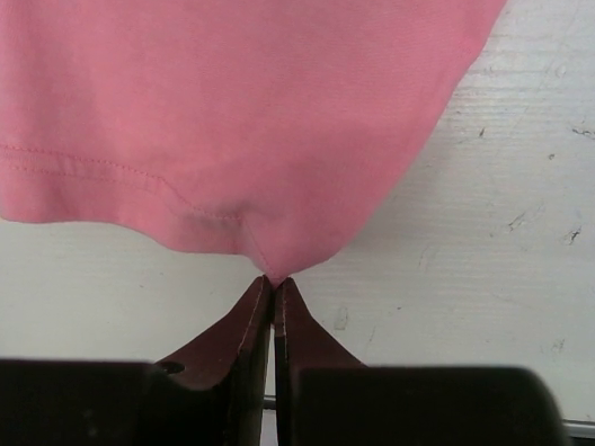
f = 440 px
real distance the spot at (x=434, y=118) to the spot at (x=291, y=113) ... 4.6 centimetres
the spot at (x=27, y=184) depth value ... 14.9 centimetres
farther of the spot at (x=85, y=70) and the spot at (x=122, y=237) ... the spot at (x=122, y=237)
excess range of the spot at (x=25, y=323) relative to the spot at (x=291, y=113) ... 7.7 centimetres
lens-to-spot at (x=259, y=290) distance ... 13.2 centimetres
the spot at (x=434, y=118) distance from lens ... 14.2 centimetres
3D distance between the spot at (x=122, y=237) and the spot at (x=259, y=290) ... 8.4 centimetres
